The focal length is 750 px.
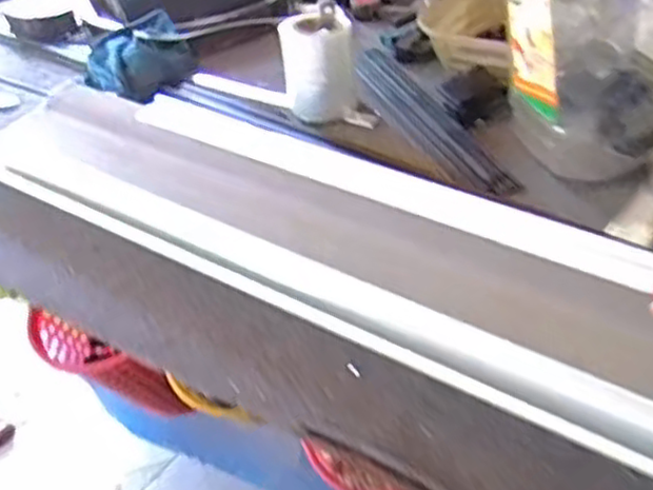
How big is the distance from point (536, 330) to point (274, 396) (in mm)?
225

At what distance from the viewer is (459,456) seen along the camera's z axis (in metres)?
0.544

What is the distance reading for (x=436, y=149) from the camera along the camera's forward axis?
851 mm

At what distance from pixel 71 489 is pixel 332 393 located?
165.3 cm

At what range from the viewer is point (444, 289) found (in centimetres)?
67.5

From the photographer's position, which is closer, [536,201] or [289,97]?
[536,201]

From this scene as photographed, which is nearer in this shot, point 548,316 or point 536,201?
point 548,316

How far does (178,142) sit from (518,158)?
38.9 cm

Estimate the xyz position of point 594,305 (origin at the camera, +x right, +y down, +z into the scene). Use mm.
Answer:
(217, 48, 572)

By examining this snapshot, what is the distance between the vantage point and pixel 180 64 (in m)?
1.104

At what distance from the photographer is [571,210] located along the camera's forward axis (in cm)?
73.8

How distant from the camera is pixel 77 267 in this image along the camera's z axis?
0.792 meters

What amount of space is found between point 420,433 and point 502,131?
0.426m

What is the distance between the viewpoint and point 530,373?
52.9 centimetres

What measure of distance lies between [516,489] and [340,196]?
1.187 ft

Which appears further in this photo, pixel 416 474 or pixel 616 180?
pixel 616 180

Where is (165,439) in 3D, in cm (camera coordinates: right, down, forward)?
(-37.0, 47.2, 188.2)

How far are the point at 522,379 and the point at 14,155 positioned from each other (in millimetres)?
688

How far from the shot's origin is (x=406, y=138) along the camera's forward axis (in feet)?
2.905

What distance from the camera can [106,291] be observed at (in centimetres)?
75.8

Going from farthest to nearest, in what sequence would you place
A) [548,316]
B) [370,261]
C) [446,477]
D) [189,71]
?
[189,71], [370,261], [548,316], [446,477]

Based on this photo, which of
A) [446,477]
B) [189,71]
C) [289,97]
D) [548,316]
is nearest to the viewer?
[446,477]

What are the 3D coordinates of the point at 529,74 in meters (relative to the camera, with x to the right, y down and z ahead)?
(0.214, -0.178, 0.756)
